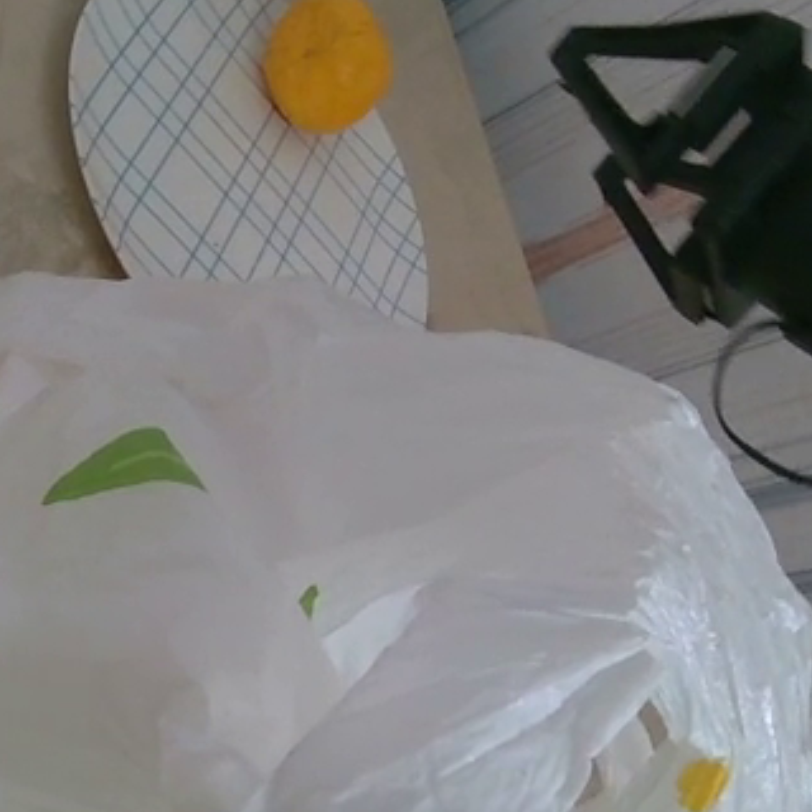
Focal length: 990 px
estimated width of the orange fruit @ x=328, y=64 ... 0.065 m.
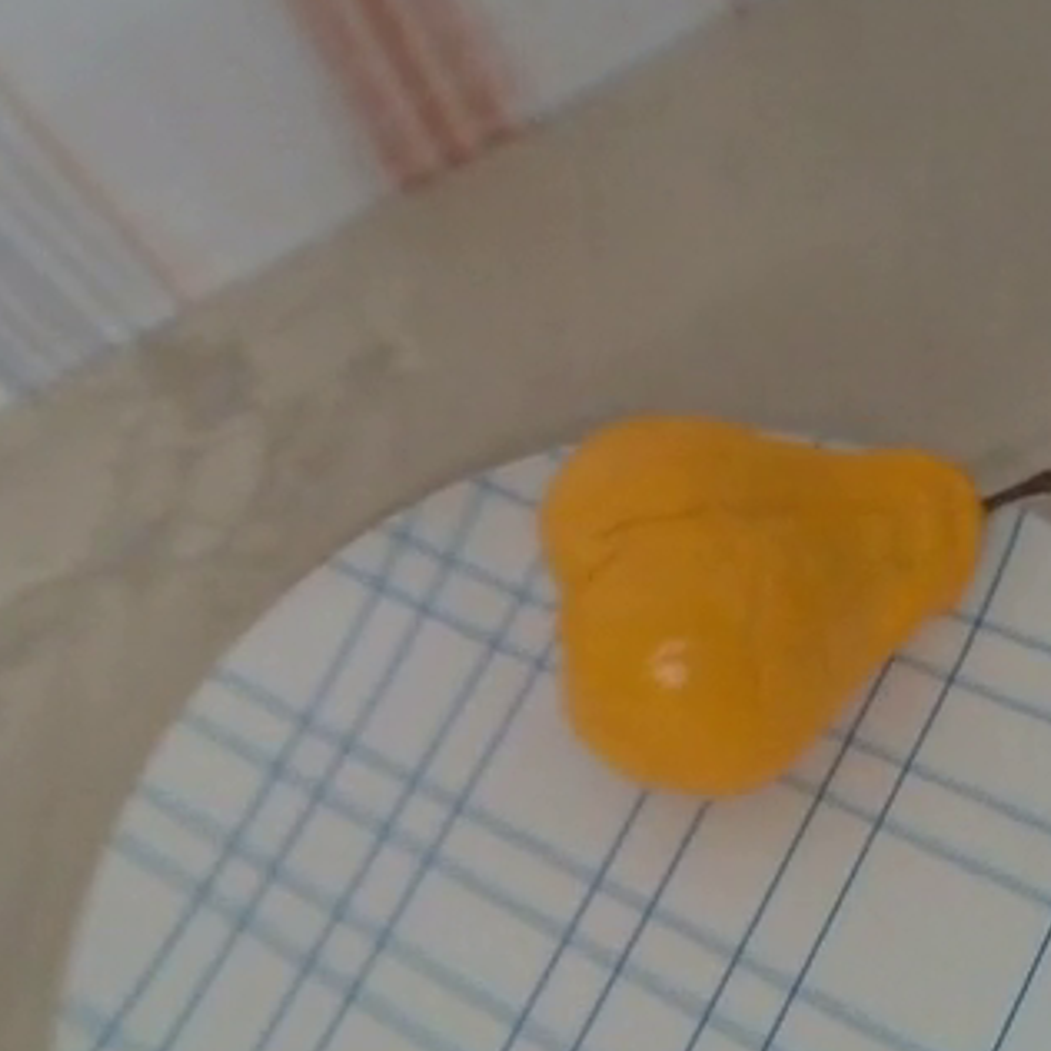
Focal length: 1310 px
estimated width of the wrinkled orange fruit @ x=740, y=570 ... 0.065 m.
